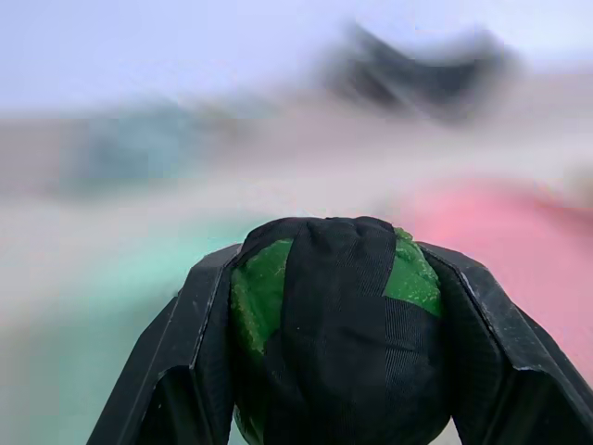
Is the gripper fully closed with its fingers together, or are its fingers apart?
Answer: Fingers apart, not fully closed
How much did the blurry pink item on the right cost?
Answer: The photo doesn't show what the pink item cost, so I can't tell.
Report the depth value at the black-and-green ball located at (325,325). In centimetres, please.
Answer: 6
In this photo, does the spot at (433,423) lie less than 8.5 cm from the point the shot was taken from? True or false?
Answer: true
Which sits further from the lens, the spot at (409,236) or the spot at (372,334)?
Answer: spot at (409,236)
Compute the depth of the spot at (323,420) in camera coordinates. In centimetres, please.
Answer: 6
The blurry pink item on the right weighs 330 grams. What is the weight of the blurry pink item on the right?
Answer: The blurry pink item on the right weighs 330 grams.
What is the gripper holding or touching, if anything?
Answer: A dark bundle with green parts
